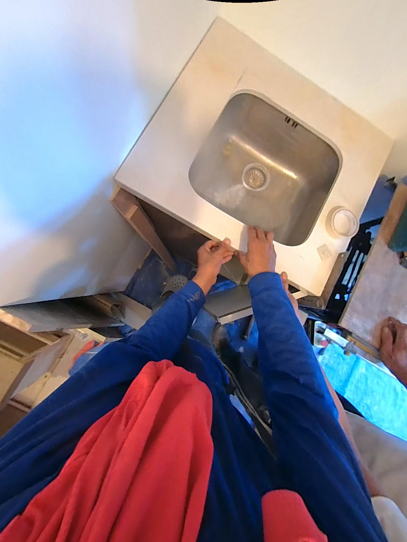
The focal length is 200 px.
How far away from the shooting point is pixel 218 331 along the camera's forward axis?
1.370 meters

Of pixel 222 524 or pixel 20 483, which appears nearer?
pixel 20 483

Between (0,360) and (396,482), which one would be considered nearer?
(396,482)

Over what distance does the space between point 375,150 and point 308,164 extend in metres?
0.194

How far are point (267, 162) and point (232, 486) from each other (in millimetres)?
923

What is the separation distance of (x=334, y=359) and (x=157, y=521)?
1805mm

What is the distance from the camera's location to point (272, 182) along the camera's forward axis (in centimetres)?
82.2

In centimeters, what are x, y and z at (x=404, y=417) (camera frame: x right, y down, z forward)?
(163.5, 119.8, 160.5)

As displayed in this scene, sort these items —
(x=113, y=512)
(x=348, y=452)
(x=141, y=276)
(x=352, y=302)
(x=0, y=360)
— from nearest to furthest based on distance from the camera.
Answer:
(x=113, y=512) < (x=348, y=452) < (x=352, y=302) < (x=0, y=360) < (x=141, y=276)

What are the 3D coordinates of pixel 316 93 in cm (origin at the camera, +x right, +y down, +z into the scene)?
(35.3, -55.6, 61.7)

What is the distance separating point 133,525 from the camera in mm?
123

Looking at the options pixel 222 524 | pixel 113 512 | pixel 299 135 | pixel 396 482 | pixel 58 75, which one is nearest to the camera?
pixel 113 512

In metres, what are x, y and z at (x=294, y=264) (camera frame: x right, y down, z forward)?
(0.263, -0.019, 0.572)

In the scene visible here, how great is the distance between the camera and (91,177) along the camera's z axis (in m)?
0.434

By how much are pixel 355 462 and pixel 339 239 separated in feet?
1.711

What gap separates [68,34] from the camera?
11.65 inches

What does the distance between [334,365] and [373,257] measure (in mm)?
1260

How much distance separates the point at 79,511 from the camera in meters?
0.126

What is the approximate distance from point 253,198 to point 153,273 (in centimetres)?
81.7

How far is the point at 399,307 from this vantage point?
0.636m

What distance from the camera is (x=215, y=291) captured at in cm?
138.4

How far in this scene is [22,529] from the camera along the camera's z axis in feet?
0.377

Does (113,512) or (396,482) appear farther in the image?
(396,482)
